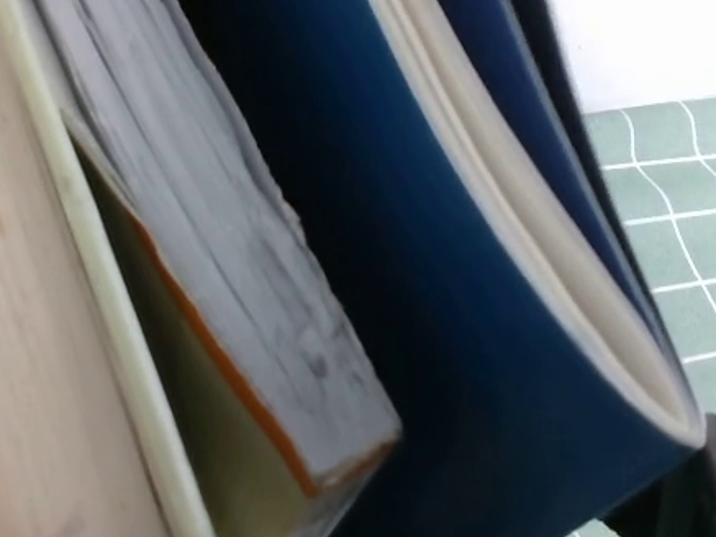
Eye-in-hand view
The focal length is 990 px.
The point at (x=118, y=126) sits 13.3 centimeters from the camera.
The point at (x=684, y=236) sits 56.9 centimeters from the camera.
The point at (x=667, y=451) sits 11.3 centimeters from the camera.
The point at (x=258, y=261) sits 12.8 centimeters from the camera.
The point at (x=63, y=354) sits 10.9 centimeters from the camera.
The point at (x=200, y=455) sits 14.4 centimeters from the camera.
